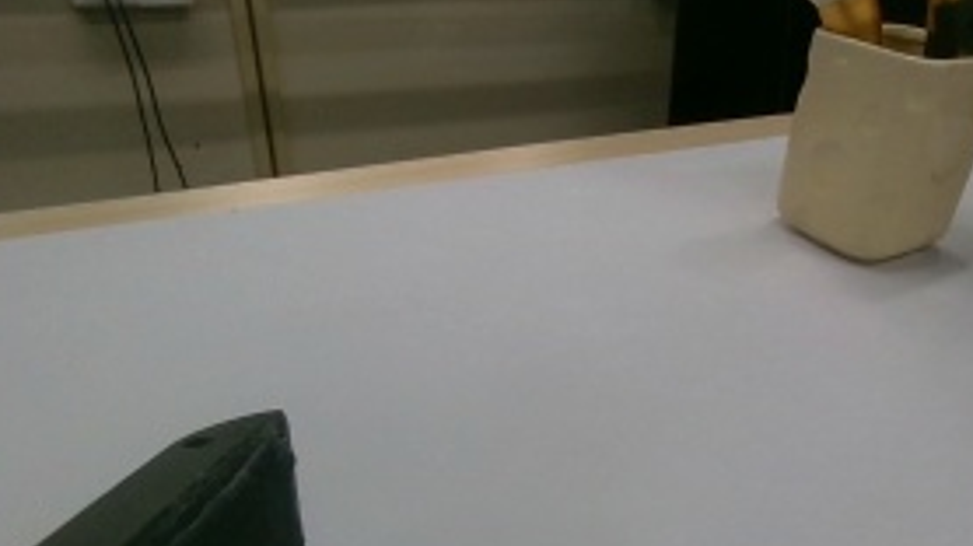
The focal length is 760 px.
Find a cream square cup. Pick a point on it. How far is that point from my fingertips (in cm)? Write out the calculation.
Where the fingertips would meet: at (646, 439), depth ~ 11.4 cm
Cream square cup: at (894, 117), depth ~ 37.4 cm
Forward = object depth - fingertip depth = 37.4 - 11.4 = 26.0 cm
Right of the fingertips ~ 14.5 cm
Down from the fingertips ~ -14.2 cm
Straight-line distance = sqrt(forward**2 + right**2 + down**2) = sqrt(26.0**2 + 14.5**2 + (-14.2)**2) = 33.0 cm
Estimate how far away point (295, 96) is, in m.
1.43
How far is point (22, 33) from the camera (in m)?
1.14
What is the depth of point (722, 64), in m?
1.30
